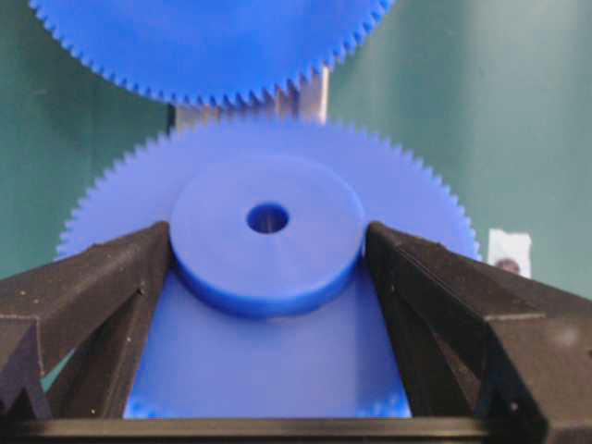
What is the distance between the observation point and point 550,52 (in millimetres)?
232

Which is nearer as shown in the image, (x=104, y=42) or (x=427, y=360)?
(x=427, y=360)

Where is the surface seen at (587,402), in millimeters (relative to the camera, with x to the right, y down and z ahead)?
(37, 23, 72)

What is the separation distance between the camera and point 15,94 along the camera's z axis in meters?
0.245

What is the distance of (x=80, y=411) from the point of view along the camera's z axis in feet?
0.388

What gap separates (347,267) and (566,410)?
3.45 inches

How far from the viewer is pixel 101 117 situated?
0.805 feet

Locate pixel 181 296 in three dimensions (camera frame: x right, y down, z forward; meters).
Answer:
(-0.028, 0.021, 0.160)

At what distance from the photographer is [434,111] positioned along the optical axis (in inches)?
9.34

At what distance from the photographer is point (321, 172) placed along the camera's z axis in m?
0.167

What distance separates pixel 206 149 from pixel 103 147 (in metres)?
0.089

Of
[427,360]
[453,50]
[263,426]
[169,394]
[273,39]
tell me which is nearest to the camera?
[263,426]

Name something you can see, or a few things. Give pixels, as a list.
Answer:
- small gear (269,232)

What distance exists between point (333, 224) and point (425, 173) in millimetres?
34

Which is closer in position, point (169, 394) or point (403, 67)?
point (169, 394)

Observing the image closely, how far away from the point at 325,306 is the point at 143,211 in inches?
2.28

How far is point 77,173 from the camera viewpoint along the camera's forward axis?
24.9cm

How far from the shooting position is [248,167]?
0.168m
